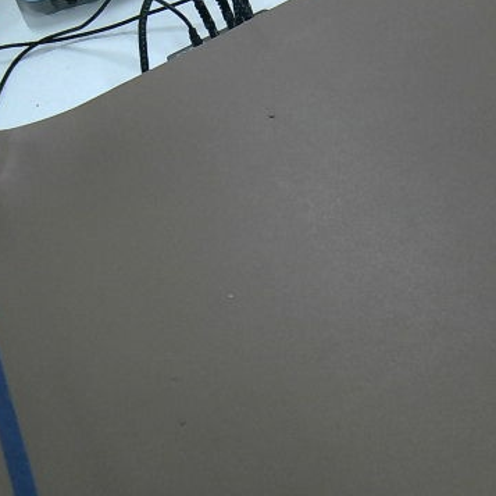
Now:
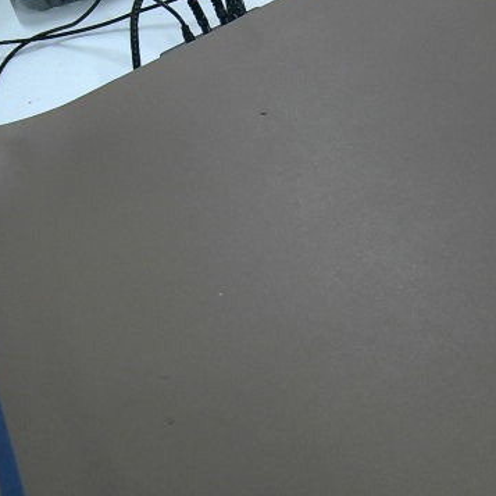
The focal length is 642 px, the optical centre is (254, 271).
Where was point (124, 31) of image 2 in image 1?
[131, 34]
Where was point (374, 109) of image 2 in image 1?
[382, 111]
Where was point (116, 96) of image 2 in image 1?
[125, 99]
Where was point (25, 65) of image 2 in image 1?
[33, 68]
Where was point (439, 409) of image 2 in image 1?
[449, 410]
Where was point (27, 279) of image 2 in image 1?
[38, 282]
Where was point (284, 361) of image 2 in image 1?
[294, 363]
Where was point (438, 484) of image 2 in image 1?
[448, 484]
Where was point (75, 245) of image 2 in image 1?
[86, 247]
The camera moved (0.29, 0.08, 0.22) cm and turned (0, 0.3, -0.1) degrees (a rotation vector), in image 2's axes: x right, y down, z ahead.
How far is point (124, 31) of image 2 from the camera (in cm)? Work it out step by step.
Same point in image 1: (131, 34)
Lens distortion: small
Corrected for the turn = (131, 34) rotated by (0, -0.3, 0.1) degrees = (128, 34)
Shift in x = 128 - 124 = 4 px, too small to triangulate
Depth ~ 57.9 cm
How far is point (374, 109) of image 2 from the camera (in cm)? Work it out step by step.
Same point in image 1: (382, 111)
Lens distortion: small
Corrected for the turn = (382, 111) rotated by (0, -0.3, 0.1) degrees = (379, 111)
Shift in x = 379 - 374 = 5 px, too small to triangulate
Depth ~ 34.4 cm
